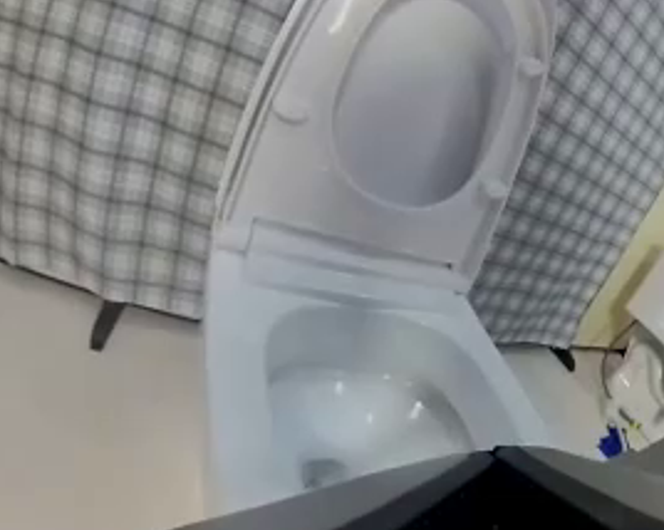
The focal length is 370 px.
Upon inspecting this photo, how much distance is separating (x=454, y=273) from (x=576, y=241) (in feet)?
2.285

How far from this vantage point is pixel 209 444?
0.264 meters

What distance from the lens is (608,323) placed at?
4.086 ft

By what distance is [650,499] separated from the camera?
5.0 cm

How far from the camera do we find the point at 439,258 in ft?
1.790

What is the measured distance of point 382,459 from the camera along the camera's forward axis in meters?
0.522

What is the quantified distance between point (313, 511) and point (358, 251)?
43.5 cm

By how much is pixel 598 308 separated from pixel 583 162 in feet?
2.272

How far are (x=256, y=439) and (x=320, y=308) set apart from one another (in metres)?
0.200

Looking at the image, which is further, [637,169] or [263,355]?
[637,169]

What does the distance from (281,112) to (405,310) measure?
0.286 meters

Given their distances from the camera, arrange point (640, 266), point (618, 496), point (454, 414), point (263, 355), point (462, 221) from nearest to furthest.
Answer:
1. point (618, 496)
2. point (263, 355)
3. point (454, 414)
4. point (462, 221)
5. point (640, 266)

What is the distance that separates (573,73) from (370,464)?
0.898 meters

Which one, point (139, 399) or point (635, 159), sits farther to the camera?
point (635, 159)

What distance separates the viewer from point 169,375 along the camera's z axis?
2.665 feet

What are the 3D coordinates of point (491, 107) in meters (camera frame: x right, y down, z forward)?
(0.212, -0.226, 0.466)

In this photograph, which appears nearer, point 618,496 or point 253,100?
point 618,496

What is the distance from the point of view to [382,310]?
0.483 metres

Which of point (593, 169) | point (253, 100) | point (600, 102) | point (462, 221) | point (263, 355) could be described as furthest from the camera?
point (593, 169)

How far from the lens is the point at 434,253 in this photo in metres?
0.539

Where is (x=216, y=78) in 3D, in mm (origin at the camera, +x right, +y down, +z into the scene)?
(-216, -319, 646)

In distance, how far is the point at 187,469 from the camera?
67.2cm

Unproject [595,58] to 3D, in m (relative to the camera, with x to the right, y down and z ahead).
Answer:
(0.577, -0.502, 0.648)
